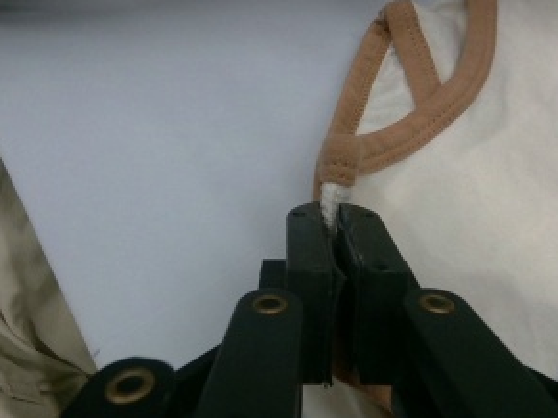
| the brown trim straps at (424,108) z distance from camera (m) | 0.15 |
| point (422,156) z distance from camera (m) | 0.15 |
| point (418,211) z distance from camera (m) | 0.14 |
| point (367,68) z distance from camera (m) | 0.16 |
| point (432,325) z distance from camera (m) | 0.06 |
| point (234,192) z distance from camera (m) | 0.14 |
